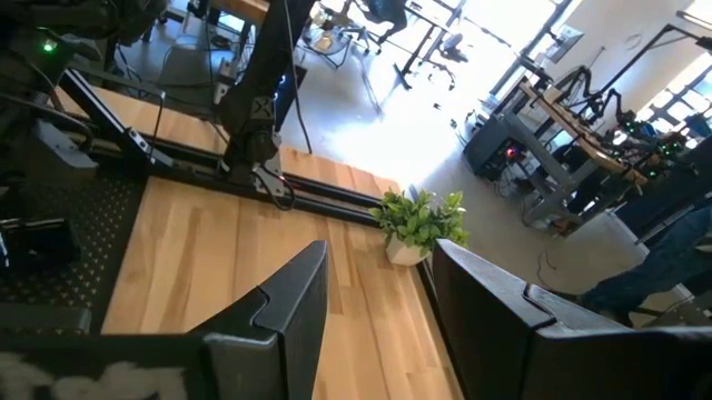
Behind the surface at (190, 253), at a greater camera distance, sits the surface at (368, 135), by two hundred fifty-seven centimetres.
The surface at (467, 38) is at a depth of four hundred sixty centimetres.
The 3D distance between the surface at (541, 239) and the surface at (215, 291) comes to three hundred thirty-six centimetres.
The actual distance between the surface at (644, 279) and the surface at (467, 38) is close to three hundred forty-one centimetres.
Of the surface at (215, 291) and the surface at (541, 239), the shallower in depth is the surface at (215, 291).
